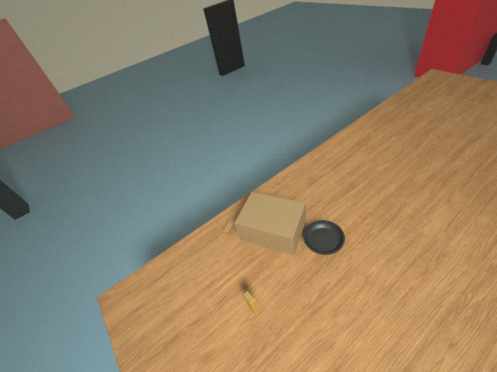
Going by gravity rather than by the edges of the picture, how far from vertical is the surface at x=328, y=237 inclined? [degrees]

90°.

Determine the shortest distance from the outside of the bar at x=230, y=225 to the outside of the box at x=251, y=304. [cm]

19.0 cm.

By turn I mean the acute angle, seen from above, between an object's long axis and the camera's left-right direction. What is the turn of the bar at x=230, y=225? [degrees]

66°.

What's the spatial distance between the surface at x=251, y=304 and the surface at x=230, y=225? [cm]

24.2 cm.

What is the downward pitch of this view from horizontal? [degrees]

44°.

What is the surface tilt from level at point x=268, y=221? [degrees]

0°.

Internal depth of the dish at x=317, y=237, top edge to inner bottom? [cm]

1.4 cm.

